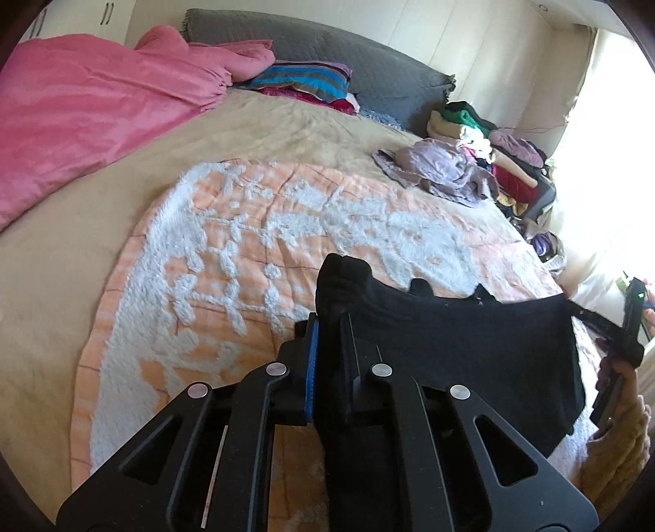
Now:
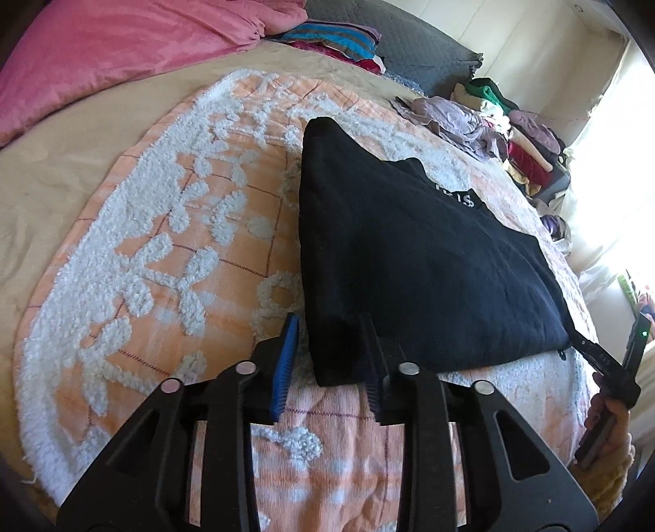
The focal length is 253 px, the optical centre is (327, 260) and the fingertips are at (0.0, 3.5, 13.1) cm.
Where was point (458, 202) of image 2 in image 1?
[470, 305]
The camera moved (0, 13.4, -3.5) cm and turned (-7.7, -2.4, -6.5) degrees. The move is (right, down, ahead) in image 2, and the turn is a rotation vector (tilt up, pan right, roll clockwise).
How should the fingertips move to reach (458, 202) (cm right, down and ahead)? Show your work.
Same point in image 1: (470, 305)
Lens distortion: too large to triangulate
Estimated depth ≈ 29.3 cm
Right of the camera ≈ 17.2 cm
Down from the camera ≈ -7.6 cm
From the fingertips = (right, down, depth) − fingertips = (17.2, -7.6, 29.3) − (0.0, 3.5, 13.1) = (17.2, -11.1, 16.2) cm
Is that point where the fingertips would close? no
